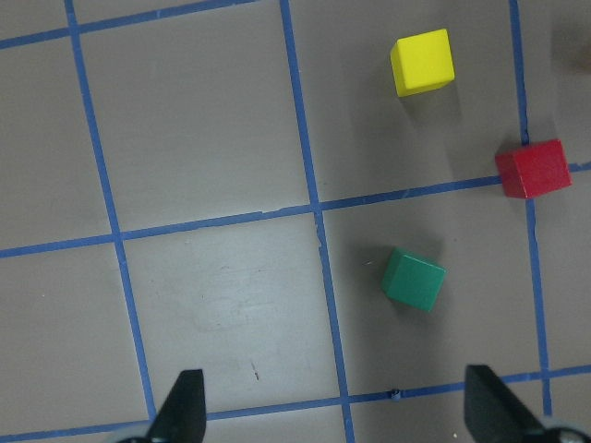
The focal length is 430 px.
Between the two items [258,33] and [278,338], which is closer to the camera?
[258,33]

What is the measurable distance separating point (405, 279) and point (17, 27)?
20.29 inches

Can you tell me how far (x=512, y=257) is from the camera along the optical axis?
1.622ft

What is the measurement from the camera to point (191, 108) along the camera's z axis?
486 mm

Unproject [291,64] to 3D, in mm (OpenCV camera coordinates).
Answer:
(-7, -177, 475)

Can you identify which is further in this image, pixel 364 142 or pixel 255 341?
pixel 255 341

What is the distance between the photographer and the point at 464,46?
0.466 m

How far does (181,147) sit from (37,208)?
0.189 m

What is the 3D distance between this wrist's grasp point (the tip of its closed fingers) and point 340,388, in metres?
0.391

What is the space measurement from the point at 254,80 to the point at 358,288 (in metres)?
0.267

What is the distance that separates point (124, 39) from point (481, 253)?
0.473 m

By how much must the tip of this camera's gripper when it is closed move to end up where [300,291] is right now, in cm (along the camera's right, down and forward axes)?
(-0.9, 2.3, 34.8)

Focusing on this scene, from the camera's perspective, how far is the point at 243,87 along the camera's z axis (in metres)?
0.481

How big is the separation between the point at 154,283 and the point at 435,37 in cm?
41.0

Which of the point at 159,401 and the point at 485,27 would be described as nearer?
the point at 485,27

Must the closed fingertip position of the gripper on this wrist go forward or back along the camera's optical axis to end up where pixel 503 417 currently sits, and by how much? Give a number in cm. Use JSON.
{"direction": "back", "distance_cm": 4.4}

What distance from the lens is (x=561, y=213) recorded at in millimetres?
487

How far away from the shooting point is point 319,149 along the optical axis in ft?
1.595

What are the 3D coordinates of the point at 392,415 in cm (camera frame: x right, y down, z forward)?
(11.6, 23.6, 52.3)

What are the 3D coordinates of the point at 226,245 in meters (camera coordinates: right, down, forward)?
(-0.084, 0.027, 0.505)

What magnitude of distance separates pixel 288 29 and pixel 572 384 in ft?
1.743

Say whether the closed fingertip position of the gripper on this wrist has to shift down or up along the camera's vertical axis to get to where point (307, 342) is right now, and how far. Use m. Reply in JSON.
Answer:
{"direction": "down", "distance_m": 0.087}

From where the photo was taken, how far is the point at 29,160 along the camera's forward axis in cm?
50.0

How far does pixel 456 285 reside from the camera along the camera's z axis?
1.642 feet

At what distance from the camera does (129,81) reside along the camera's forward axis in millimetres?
484
